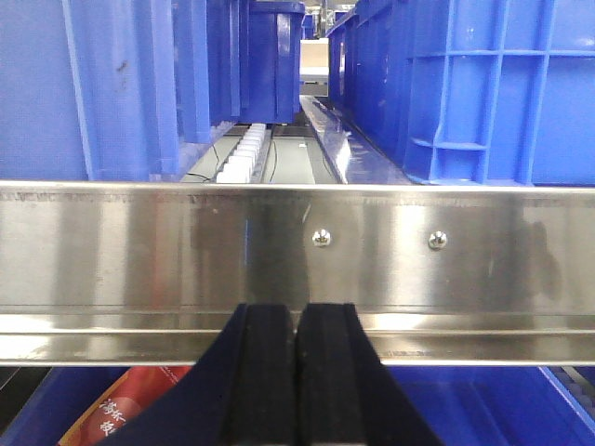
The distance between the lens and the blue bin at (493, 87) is 10.2 inches.
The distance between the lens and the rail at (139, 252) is 8.7 inches.
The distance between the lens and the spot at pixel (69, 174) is 9.4 inches.
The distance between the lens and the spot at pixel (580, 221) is 9.1 inches.
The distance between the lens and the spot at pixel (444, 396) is 35.6 inches.
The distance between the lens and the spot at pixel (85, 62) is 8.9 inches.
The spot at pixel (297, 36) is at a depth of 27.3 inches.
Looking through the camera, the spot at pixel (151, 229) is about 8.6 inches away.
